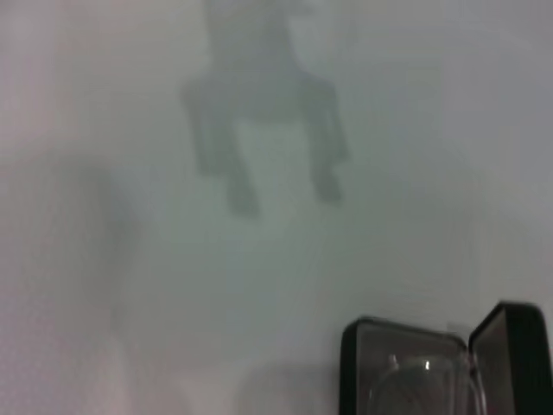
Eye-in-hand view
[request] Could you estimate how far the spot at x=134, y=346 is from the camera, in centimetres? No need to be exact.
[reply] Depth: 24cm.
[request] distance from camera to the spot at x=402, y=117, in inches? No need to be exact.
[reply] Somewhere near 14in.
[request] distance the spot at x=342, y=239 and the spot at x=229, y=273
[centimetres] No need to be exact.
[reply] I'd say 7cm.
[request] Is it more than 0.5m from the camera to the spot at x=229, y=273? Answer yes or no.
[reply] no
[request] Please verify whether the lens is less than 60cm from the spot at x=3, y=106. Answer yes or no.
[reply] yes
